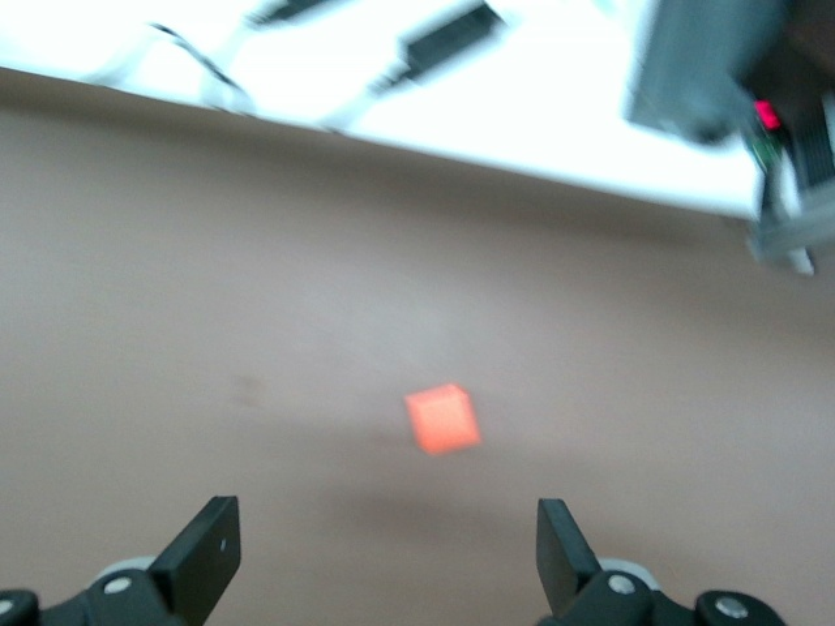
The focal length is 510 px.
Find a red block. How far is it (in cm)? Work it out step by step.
Position in the image: (445, 427)
Edges: (412, 427), (473, 412)
Span in the image = √((473 − 412)² + (427 − 412)²) = 63 px
Real span ≈ 5.7 cm
Distance = focal length × real span / span in the image = 510 × 5.7 / 63 = 46.1 cm
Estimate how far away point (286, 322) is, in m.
0.506
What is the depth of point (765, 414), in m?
0.515
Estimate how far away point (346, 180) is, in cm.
52.1
